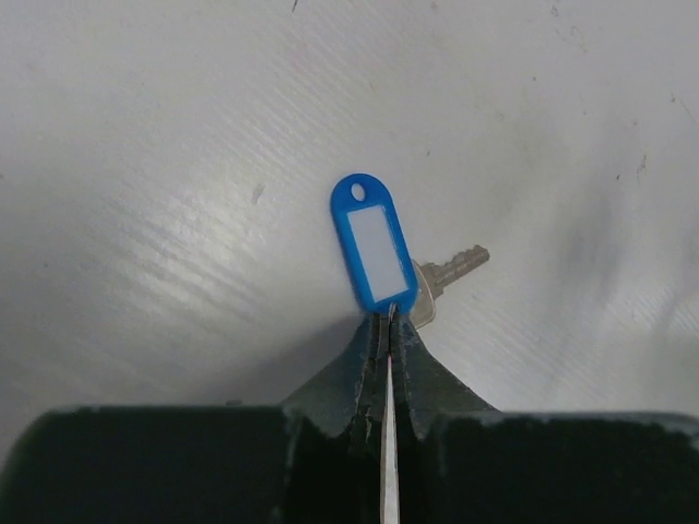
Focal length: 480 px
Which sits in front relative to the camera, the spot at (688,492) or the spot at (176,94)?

spot at (688,492)

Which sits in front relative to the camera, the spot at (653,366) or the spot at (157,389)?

spot at (157,389)

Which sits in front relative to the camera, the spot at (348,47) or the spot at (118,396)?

spot at (118,396)

